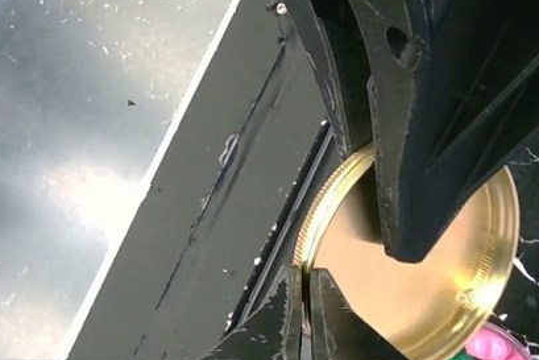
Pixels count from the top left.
Question: How much do the fingers need to go left or right to get in line with the gold lid at 428,305 (millimetres)?
Answer: 45 millimetres right

Question: Question for the scene: gripper goes 31 millimetres ahead in its facing direction — is the gold lid at 428,305 still beyond it? Reply YES or NO.
Answer: NO

